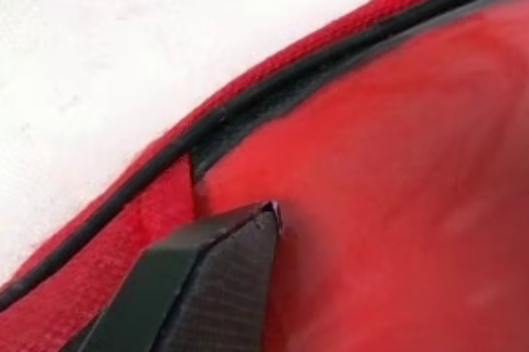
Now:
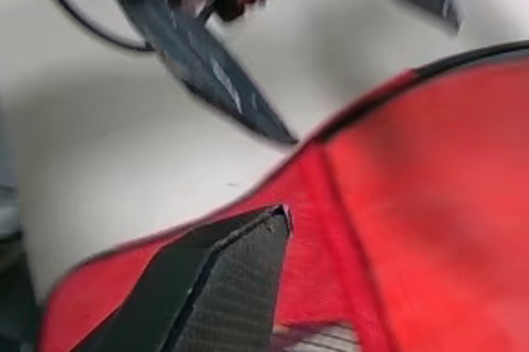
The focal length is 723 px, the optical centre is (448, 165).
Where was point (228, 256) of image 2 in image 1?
on the gripper
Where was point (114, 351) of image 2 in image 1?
on the gripper
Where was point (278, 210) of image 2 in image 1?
on the gripper
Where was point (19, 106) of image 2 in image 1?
out of view
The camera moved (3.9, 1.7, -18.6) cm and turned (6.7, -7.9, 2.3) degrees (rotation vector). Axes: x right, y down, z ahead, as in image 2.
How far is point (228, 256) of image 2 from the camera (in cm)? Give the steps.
Same point in image 1: it moves with the camera, so can't triangulate
Depth ≈ 8.0 cm
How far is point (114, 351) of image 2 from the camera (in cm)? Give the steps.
Same point in image 1: it moves with the camera, so can't triangulate
Depth ≈ 6.4 cm
